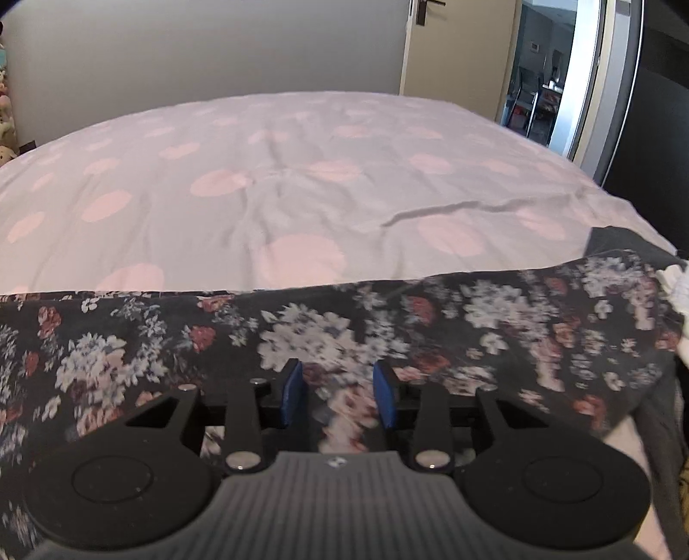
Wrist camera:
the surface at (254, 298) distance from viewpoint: 19 cm
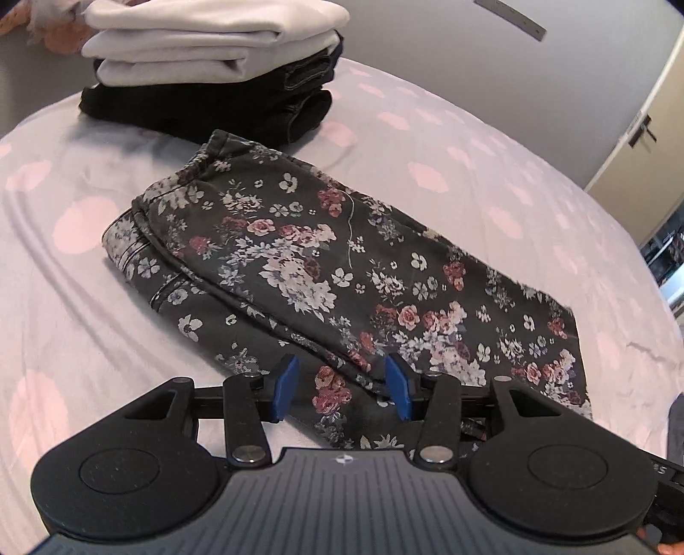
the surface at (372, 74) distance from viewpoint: 78 cm
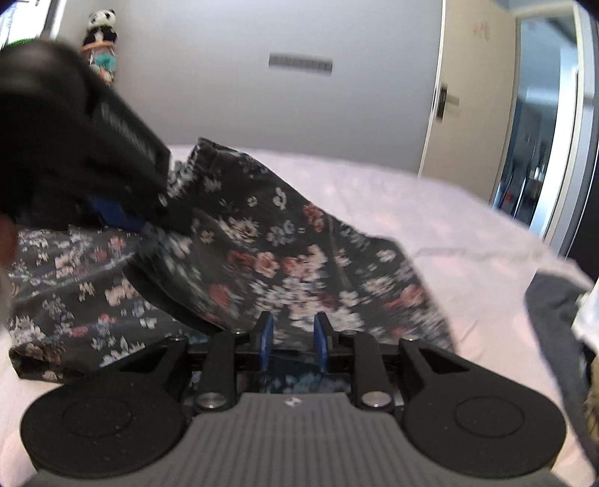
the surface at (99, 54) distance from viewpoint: 125 cm
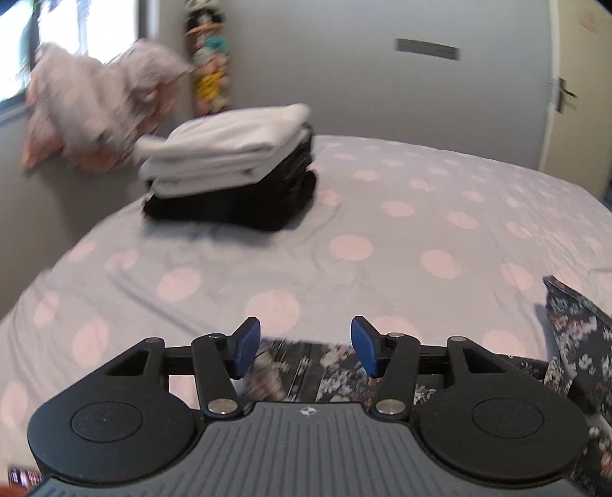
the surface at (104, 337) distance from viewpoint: 30 cm
